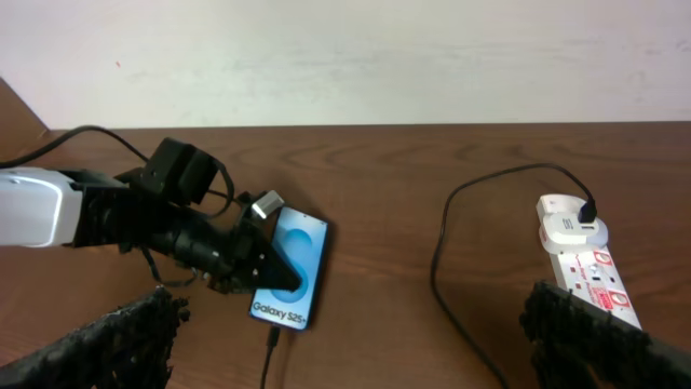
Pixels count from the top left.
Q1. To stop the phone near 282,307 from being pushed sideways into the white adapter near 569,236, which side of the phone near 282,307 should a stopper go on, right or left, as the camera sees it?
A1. Right.

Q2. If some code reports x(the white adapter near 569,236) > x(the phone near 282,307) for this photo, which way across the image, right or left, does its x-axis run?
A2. Right.

